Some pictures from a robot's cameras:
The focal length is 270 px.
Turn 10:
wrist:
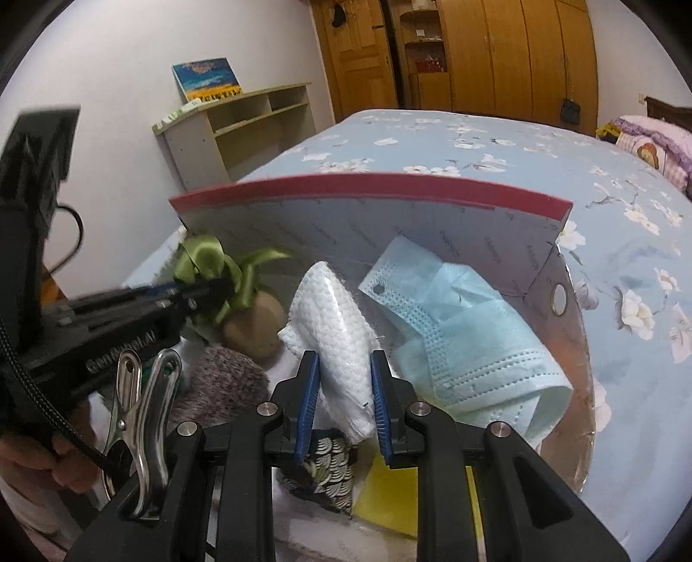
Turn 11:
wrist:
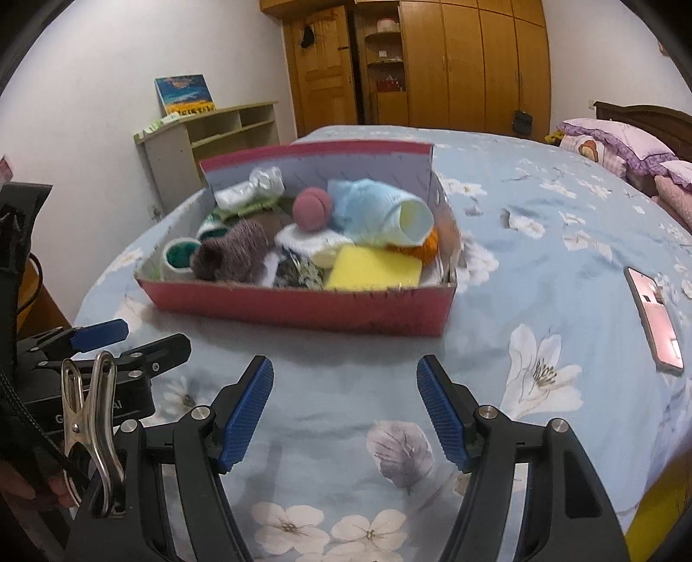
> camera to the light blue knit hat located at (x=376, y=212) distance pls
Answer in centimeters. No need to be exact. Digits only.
20
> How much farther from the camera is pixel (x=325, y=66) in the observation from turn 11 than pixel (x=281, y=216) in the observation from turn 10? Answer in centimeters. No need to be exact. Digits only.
217
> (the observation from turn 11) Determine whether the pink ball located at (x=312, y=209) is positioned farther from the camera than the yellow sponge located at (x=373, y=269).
yep
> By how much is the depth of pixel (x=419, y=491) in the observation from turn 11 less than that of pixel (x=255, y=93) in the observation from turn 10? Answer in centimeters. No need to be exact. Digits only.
102
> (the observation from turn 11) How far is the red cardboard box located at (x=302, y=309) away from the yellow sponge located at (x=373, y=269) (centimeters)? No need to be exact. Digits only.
6
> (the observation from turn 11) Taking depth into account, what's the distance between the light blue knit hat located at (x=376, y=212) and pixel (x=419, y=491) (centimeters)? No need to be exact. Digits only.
19
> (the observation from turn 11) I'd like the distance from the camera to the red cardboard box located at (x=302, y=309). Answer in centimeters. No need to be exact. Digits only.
18
